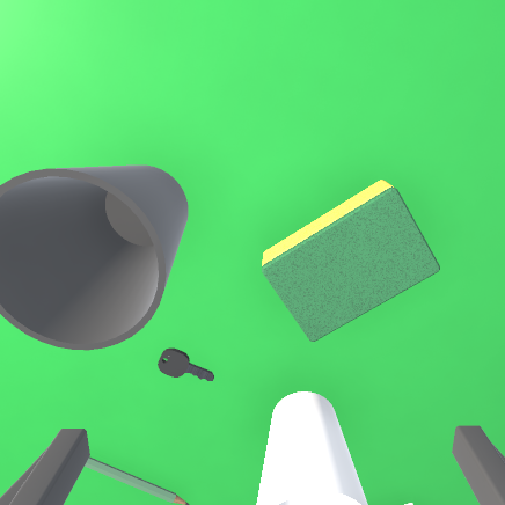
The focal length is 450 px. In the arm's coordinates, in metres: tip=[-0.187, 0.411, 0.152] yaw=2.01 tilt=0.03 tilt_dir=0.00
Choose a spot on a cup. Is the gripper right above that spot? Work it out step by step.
Cup: pixel (309, 468)
Where the gripper would land: (275, 270)
Gap right in the image ≈ 0.020 m
Gap up in the image ≈ -0.098 m
Image right, in the arm's axes = (cos(yaw), sin(yaw)) = (cos(2.01), sin(2.01)) = (-0.425, 0.905)
Image up, in the arm's axes = (-sin(yaw), cos(yaw)) = (-0.905, -0.425)
Move = gap right × image right + gap up × image up = 0.020 × (-0.425, 0.905) + (-0.098) × (-0.905, -0.425) = (0.080, 0.060) m
New position = tip + move = (-0.187, 0.411) + (0.080, 0.060) = (-0.107, 0.471) m
Length of the move = √(0.080² + 0.060²) = 0.100 m
Lined up (within 0.02 m)? 0.100 ≥ 0.02, so no
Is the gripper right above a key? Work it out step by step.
Key: pixel (181, 365)
Where the gripper would land: (275, 270)
Gap right in the image ≈ -0.066 m
Gap up in the image ≈ -0.083 m
Image right, in the arm's axes = (cos(yaw), sin(yaw)) = (cos(2.01), sin(2.01)) = (-0.425, 0.905)
Image up, in the arm's axes = (-sin(yaw), cos(yaw)) = (-0.905, -0.425)
Move = gap right × image right + gap up × image up = -0.066 × (-0.425, 0.905) + (-0.083) × (-0.905, -0.425) = (0.103, -0.024) m
New position = tip + move = (-0.187, 0.411) + (0.103, -0.024) = (-0.084, 0.387) m
Length of the move = √(0.103² + (-0.024)²) = 0.106 m
Lined up (within 0.02 m)? 0.106 ≥ 0.02, so no
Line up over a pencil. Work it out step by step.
Pencil: pixel (133, 481)
Where the gripper would land: (275, 270)
Gap right in the image ≈ -0.110 m
Gap up in the image ≈ -0.184 m
Image right, in the arm's axes = (cos(yaw), sin(yaw)) = (cos(2.01), sin(2.01)) = (-0.425, 0.905)
Image up, in the arm's axes = (-sin(yaw), cos(yaw)) = (-0.905, -0.425)
Move = gap right × image right + gap up × image up = -0.110 × (-0.425, 0.905) + (-0.184) × (-0.905, -0.425) = (0.213, -0.021) m
New position = tip + move = (-0.187, 0.411) + (0.213, -0.021) = (0.026, 0.390) m
Length of the move = √(0.213² + (-0.021)²) = 0.214 m
Lined up before moving (within 0.02 m)? 0.214 ≥ 0.02, so no
